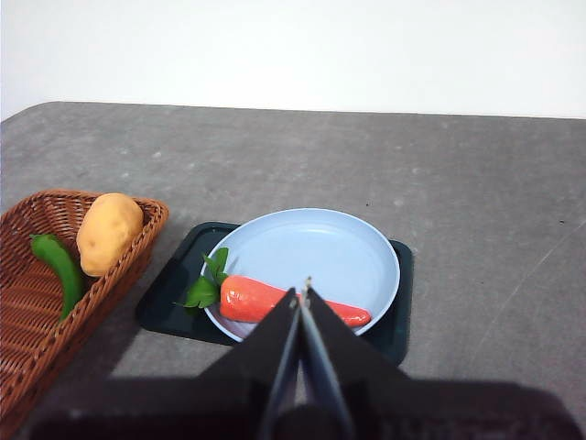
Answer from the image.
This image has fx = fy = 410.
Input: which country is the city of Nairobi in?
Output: Kenya
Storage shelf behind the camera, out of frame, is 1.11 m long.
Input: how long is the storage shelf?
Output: 1.11 m
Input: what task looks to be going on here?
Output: sorting or moving toy vegetables
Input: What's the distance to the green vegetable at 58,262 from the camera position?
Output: Roughly 43.3 centimeters.
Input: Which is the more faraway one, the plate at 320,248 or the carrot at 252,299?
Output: The plate.
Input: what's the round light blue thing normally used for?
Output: serving food
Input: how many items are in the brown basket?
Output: There are two items in the basket.
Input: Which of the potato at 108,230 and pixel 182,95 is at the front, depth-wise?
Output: The potato at 108,230.
